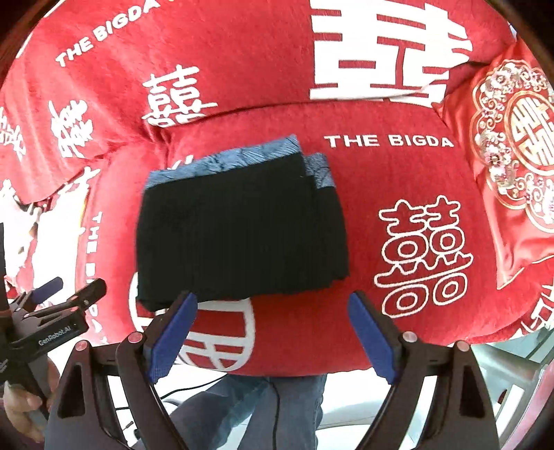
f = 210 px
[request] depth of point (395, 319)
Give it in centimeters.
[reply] Approximately 25.3 cm.
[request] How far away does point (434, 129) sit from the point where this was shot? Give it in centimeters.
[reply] Approximately 30.8 cm.
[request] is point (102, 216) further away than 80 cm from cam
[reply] No.
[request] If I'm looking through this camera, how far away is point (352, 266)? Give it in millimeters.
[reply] Approximately 278 mm.
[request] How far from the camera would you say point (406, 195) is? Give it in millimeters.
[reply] Approximately 283 mm.
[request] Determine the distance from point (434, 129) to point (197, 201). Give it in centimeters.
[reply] Approximately 46.8 cm.
